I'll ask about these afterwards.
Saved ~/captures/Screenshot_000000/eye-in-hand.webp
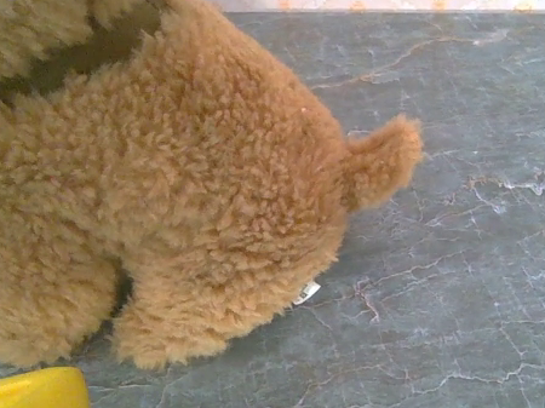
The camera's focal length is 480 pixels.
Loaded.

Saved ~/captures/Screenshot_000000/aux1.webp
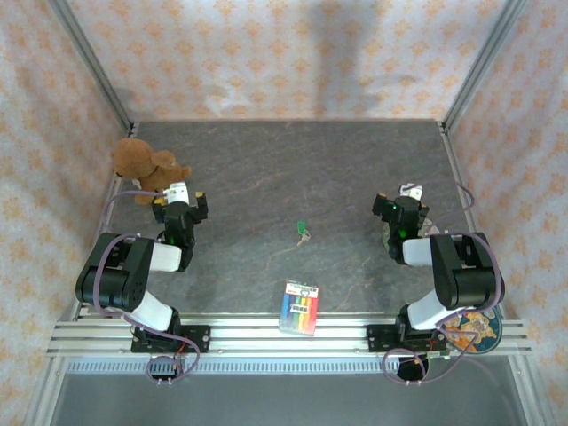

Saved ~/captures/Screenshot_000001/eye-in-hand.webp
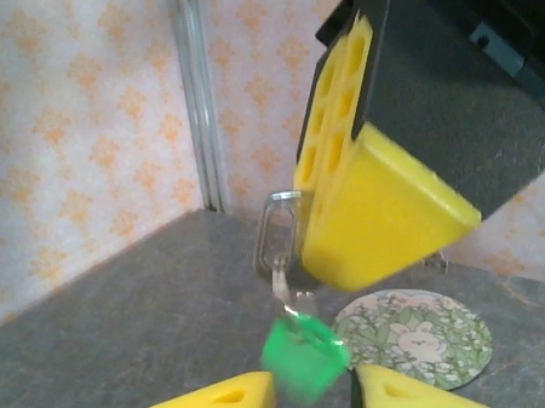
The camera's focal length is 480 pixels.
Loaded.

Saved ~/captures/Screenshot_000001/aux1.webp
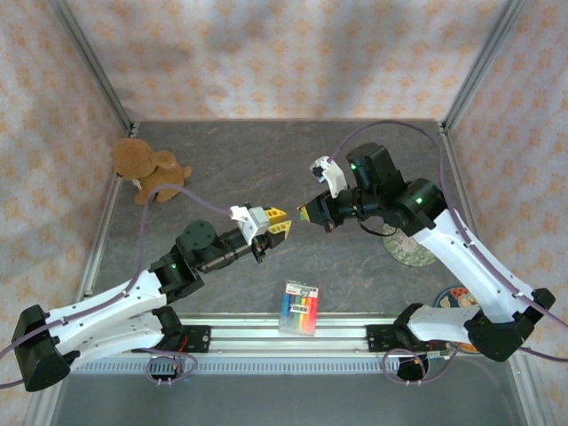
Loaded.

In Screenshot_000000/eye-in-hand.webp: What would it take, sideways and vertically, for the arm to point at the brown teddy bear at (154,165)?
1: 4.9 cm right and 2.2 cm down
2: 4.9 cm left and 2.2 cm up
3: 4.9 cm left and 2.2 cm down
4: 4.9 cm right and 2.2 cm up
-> 2
